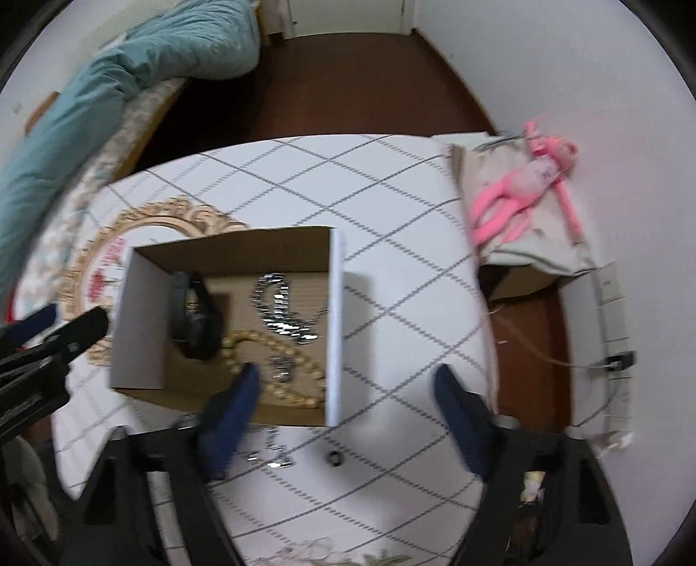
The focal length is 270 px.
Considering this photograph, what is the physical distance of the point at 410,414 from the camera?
19.2cm

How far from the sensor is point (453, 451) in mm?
181

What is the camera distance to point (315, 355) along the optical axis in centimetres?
20.6

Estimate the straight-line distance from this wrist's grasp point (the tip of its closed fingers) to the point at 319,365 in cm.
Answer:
7.9

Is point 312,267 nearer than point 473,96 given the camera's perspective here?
Yes

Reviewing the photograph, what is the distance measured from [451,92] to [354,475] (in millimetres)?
1442

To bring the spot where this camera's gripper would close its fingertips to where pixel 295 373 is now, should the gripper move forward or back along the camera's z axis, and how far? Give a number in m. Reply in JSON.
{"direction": "forward", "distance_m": 0.073}

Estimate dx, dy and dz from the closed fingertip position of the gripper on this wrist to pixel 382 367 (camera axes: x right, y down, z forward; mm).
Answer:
(27, 20, 75)

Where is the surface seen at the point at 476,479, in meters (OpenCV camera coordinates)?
(0.112, 0.158, 0.171)

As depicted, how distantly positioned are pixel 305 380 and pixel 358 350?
4.8 cm

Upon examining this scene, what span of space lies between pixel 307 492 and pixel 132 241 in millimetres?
336

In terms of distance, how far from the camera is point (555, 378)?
0.567 m

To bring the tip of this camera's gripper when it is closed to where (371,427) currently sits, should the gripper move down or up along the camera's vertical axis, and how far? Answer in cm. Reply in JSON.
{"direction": "down", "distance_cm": 6.6}

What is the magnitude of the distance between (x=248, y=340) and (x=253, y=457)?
0.101m

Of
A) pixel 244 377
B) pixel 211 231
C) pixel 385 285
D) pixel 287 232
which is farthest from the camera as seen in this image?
pixel 211 231

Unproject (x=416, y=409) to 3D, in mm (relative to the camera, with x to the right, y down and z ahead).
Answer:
(55, 89, 193)

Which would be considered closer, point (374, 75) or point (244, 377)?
point (244, 377)

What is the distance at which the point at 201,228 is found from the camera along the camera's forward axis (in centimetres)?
24.8

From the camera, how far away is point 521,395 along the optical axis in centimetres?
57.4

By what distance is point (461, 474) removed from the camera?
17.4 centimetres

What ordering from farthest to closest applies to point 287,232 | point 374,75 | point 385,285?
point 374,75 → point 385,285 → point 287,232

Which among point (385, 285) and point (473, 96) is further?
point (473, 96)

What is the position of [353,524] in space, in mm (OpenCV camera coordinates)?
(6, 192, 165)

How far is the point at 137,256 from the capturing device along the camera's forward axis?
17.3 cm

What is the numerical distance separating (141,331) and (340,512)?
0.225m

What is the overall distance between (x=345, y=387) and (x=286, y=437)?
6.4 centimetres

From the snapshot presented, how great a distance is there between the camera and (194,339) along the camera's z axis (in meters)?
0.177
